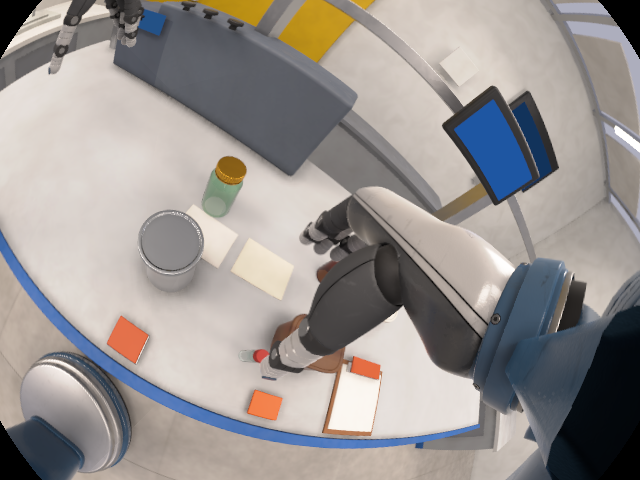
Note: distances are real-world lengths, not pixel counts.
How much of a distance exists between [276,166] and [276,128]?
0.12 m

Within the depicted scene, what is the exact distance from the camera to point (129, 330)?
244 millimetres

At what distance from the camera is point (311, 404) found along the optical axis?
14.90 inches

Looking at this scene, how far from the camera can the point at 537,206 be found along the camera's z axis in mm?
2695

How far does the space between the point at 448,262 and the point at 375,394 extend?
56.5cm

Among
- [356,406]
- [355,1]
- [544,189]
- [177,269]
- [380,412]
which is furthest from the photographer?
[544,189]

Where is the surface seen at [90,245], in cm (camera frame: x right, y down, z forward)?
(-42.4, 1.0, 25.1)

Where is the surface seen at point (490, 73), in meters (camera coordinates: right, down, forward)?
(2.216, -2.164, 1.672)

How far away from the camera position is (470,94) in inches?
78.94

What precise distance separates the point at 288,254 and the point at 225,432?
3.867 ft

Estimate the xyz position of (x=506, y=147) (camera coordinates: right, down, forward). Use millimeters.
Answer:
(455, -226, 371)

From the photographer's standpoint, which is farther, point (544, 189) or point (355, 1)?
point (544, 189)

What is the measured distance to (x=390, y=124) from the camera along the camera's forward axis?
2.70 meters

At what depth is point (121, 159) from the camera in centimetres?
34.5

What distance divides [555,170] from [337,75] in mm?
3821

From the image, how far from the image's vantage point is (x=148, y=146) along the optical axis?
0.40m

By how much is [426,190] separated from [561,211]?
361.4 cm

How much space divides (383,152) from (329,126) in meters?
1.67

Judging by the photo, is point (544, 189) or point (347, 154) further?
point (544, 189)

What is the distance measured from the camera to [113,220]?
29.9cm

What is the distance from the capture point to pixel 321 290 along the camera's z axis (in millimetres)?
119

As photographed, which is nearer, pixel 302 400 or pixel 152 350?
pixel 152 350

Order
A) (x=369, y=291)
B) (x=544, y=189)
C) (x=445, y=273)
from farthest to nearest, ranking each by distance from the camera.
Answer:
(x=544, y=189) → (x=369, y=291) → (x=445, y=273)
